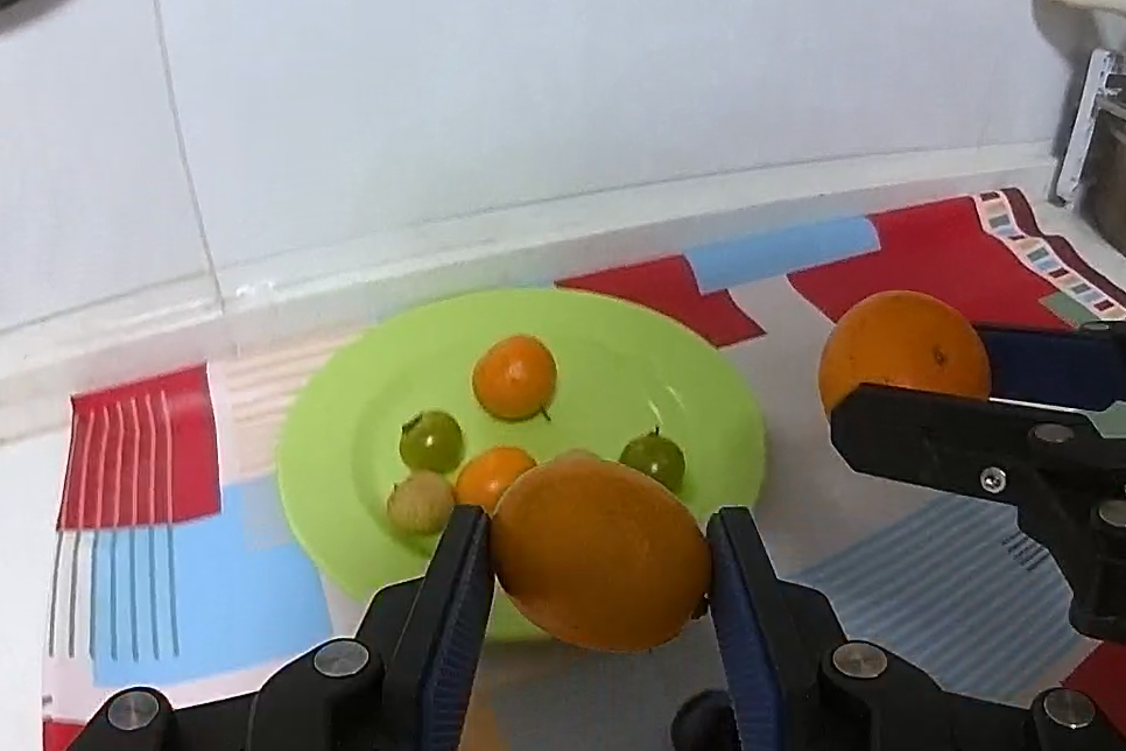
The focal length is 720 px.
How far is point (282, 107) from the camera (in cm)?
31.2
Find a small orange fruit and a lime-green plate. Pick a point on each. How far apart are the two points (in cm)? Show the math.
Small orange fruit: at (513, 380), depth: about 32.2 cm
Lime-green plate: at (630, 370), depth: about 36.2 cm
Gap in the image plane: about 5.4 cm
Depth gap = 36.2 - 32.2 = 4.0 cm
Distance = sqrt(gap in the image plane^2 + depth gap^2) = sqrt(5.4^2 + 4.0^2) = 6.7 cm
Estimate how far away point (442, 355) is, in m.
0.364
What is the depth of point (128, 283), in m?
0.322
